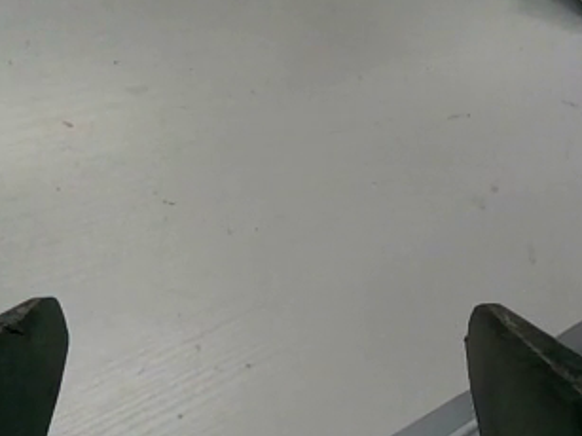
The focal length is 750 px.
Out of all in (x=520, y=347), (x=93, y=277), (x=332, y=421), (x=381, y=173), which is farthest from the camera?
(x=381, y=173)

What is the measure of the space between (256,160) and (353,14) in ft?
0.357

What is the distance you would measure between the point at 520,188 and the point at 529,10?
12.4 cm

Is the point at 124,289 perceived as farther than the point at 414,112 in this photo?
No

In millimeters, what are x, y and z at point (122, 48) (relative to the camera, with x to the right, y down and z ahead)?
(-77, -77, 340)

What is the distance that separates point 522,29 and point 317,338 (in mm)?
260

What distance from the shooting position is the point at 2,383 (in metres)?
0.119

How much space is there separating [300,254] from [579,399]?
291mm

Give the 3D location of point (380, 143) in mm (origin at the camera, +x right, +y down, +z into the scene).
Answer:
(50, -42, 418)

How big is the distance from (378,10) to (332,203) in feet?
0.390

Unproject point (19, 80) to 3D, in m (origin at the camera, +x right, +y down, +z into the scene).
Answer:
(-0.114, -0.058, 0.314)

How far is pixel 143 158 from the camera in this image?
1.115 feet

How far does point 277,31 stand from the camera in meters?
0.388

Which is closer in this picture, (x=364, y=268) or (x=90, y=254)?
(x=90, y=254)

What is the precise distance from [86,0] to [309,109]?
12.5 cm

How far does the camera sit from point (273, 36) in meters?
0.387

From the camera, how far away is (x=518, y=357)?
0.381ft

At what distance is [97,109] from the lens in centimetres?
33.1

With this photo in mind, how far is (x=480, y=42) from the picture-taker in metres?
0.472

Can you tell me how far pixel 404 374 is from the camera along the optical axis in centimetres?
41.0

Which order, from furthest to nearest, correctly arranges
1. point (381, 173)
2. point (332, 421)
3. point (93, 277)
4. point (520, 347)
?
point (381, 173)
point (332, 421)
point (93, 277)
point (520, 347)

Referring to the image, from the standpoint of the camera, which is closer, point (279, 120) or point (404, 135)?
point (279, 120)

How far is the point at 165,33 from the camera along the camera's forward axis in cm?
35.4
